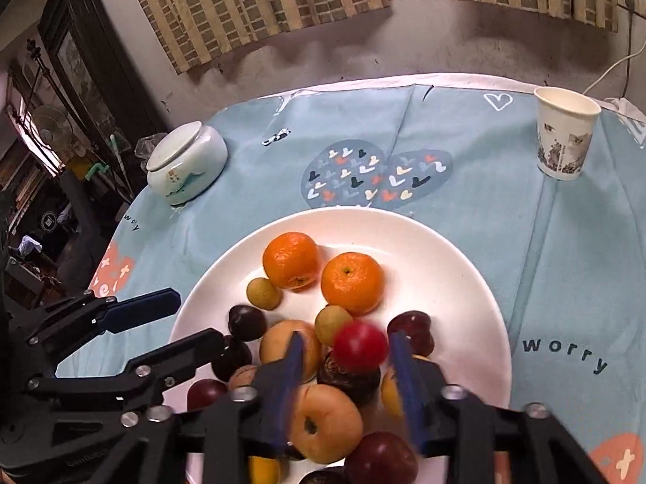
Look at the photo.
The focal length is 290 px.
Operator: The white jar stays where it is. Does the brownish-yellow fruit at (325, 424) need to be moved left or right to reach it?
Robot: left
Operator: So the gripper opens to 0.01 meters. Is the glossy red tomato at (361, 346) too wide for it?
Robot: yes
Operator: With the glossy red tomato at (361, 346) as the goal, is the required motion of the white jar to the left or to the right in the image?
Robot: right
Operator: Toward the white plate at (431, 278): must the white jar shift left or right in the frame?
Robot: right
